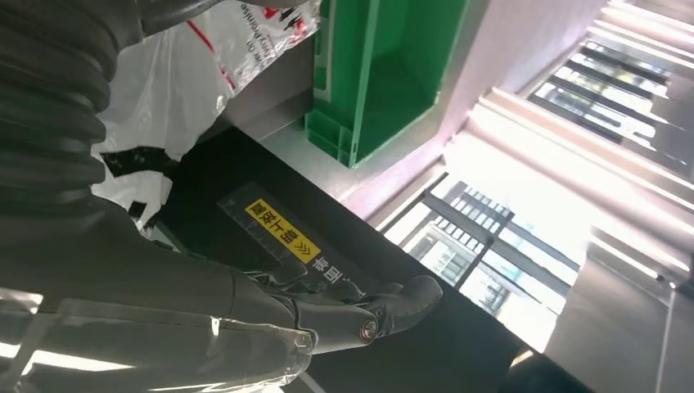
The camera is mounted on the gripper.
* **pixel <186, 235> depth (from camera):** 31.2 cm
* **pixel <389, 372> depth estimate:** 25.1 cm
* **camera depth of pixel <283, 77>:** 44.0 cm
